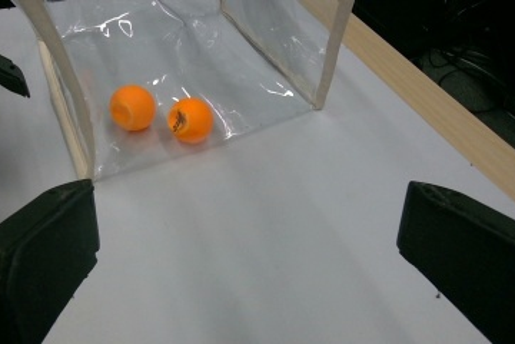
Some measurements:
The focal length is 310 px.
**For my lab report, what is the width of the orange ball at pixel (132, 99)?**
about 0.040 m

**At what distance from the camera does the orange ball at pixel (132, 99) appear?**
about 0.270 m

